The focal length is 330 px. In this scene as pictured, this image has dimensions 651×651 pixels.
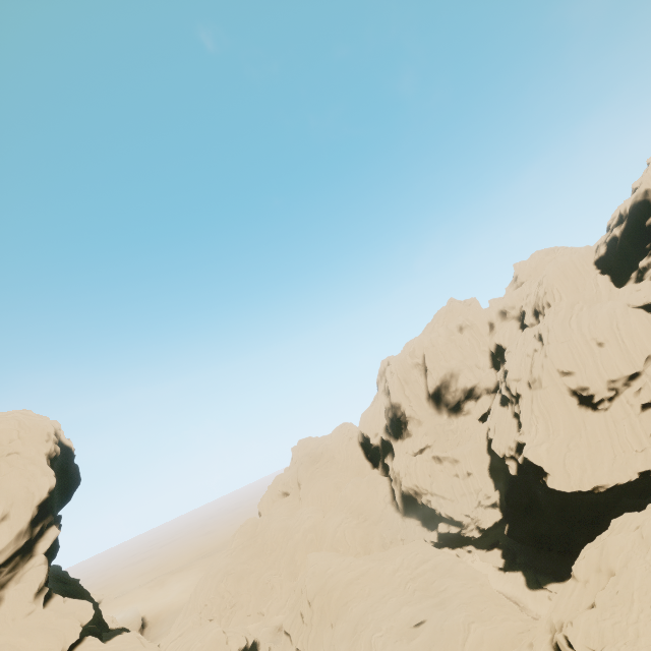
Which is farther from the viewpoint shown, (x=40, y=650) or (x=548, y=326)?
(x=548, y=326)

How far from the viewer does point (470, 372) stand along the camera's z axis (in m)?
70.8

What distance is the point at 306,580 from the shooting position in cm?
4575

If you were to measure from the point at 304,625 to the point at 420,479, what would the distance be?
31.4 meters

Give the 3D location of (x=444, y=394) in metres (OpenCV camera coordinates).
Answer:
(25.71, 14.90, 70.62)

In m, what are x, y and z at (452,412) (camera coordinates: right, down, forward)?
(28.50, 19.57, 73.25)

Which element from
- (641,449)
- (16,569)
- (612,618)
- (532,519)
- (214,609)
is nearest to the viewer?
(612,618)

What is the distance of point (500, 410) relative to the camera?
196 ft

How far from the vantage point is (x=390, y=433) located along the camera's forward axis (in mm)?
78500

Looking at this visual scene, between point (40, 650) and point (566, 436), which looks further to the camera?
point (566, 436)

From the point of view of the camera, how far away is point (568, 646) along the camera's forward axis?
19.5 meters

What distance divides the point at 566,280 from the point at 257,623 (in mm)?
86898

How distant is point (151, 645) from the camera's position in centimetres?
3475

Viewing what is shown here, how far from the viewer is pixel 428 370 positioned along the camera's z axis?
69125mm

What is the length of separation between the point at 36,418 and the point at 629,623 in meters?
51.8

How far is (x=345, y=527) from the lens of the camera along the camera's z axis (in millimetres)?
71125

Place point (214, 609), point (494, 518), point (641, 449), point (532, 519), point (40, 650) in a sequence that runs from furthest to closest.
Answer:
1. point (214, 609)
2. point (494, 518)
3. point (532, 519)
4. point (641, 449)
5. point (40, 650)

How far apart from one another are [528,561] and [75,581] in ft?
238

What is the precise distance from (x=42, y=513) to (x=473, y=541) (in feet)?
219

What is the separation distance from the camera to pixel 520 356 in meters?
57.8

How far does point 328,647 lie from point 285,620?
33.7ft

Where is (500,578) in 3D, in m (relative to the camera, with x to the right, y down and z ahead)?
(28.77, 41.45, 53.38)

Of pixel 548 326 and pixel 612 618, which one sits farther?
pixel 548 326
